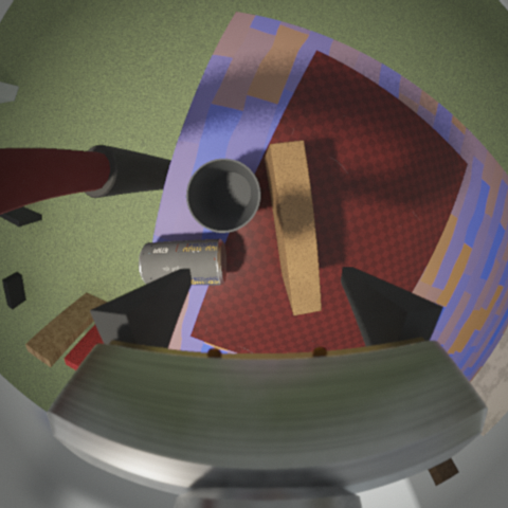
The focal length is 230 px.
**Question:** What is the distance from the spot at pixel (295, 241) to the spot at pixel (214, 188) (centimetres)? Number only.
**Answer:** 16.3

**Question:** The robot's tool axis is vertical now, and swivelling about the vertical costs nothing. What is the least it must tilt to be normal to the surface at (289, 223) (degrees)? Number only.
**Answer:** 0

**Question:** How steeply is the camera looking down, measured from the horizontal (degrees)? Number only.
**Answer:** 73

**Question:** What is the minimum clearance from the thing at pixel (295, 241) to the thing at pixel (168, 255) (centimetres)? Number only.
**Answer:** 7.8

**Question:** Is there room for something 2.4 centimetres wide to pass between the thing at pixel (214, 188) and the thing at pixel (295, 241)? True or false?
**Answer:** false

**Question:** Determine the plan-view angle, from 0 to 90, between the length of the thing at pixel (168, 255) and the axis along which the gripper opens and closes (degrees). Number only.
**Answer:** 1

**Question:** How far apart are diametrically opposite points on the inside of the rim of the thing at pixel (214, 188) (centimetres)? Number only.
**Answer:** 8.1

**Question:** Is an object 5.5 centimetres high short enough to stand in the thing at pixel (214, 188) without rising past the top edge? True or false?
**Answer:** true

